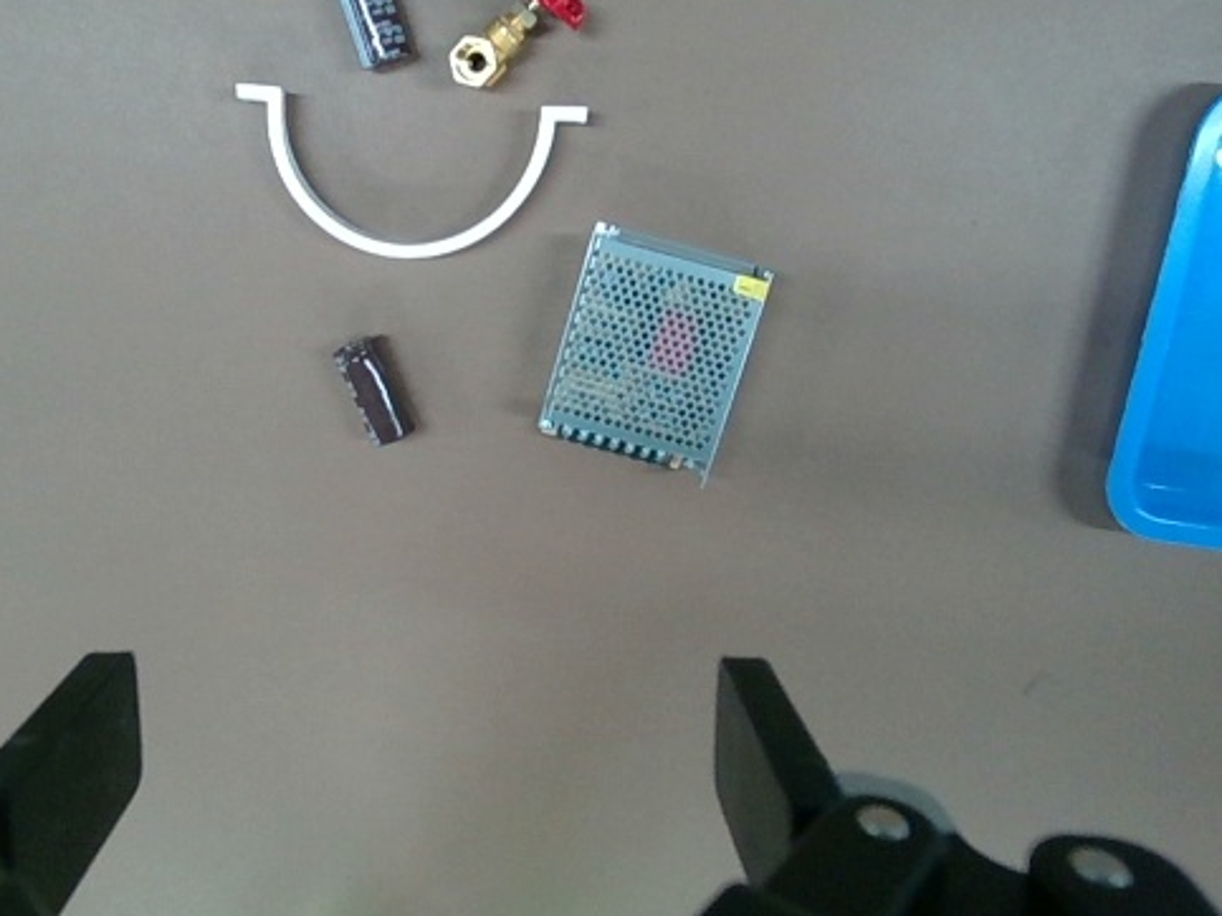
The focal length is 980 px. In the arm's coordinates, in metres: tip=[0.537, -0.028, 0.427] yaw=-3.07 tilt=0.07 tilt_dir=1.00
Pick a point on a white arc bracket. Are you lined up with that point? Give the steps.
White arc bracket: pixel (269, 94)
Where the gripper would land: (504, 336)
Error right in the image ~ -0.129 m
Error up in the image ~ 0.144 m
Image right, in the arm's axes = (cos(yaw), sin(yaw)) = (cos(-3.07), sin(-3.07)) = (-0.997, -0.072)
Image up, in the arm's axes = (-sin(yaw), cos(yaw)) = (0.072, -0.997)
Move = error right * image right + error up * image up = -0.129 * (-0.997, -0.072) + 0.144 * (0.072, -0.997) = (0.139, -0.134) m
New position = tip + move = (0.537, -0.028) + (0.139, -0.134) = (0.676, -0.162) m
Length of the move = sqrt(0.139**2 + (-0.134)**2) = 0.193 m
Lined up (within 0.02 m)? 0.193 >= 0.02, so no
